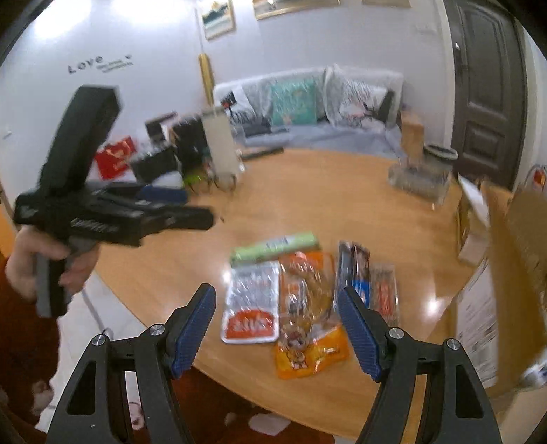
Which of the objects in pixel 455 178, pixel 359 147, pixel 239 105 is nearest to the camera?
pixel 455 178

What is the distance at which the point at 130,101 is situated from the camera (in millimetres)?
1320

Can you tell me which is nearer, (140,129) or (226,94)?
(140,129)

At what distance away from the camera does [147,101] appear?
4.828 ft

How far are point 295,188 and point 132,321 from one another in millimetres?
942

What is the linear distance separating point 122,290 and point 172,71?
2.172 m

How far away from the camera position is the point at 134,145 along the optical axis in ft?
4.731

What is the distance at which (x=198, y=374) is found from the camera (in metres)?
0.200

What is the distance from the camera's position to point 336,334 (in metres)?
0.193

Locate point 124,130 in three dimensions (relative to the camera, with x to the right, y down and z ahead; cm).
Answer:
(-123.3, -78.1, 136.5)

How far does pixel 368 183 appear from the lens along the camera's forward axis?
0.482 meters

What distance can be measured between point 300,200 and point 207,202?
0.725 feet

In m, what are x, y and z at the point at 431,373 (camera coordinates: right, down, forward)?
(0.060, 0.056, 0.049)

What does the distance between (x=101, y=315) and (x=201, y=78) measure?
92.99 inches

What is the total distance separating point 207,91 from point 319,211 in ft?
7.406

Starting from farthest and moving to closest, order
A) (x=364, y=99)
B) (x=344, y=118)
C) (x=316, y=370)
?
(x=344, y=118), (x=364, y=99), (x=316, y=370)

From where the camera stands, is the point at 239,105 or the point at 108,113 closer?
the point at 108,113

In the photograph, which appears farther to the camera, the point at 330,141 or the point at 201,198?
the point at 330,141

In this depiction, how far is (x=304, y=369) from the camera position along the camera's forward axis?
0.584 ft

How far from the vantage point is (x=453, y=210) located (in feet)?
1.174

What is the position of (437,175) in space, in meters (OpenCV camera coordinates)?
(0.430, -0.129, 0.436)

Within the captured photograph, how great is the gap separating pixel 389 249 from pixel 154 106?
2.097m

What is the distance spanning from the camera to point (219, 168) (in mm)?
527
